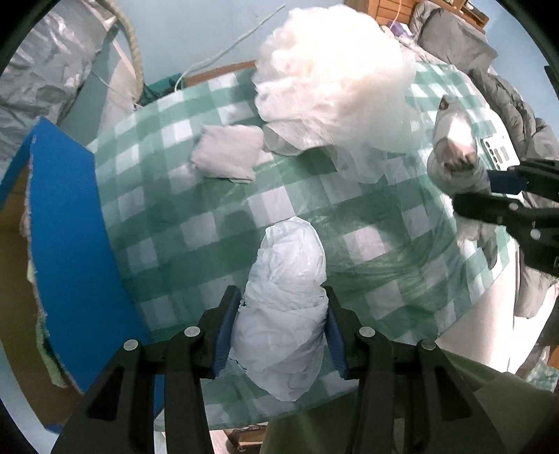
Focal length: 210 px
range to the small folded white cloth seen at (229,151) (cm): 15.4
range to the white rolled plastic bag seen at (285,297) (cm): 8.7
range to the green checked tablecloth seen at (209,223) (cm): 18.6
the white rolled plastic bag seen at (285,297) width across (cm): 3.9
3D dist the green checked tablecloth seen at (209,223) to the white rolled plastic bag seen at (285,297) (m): 0.123
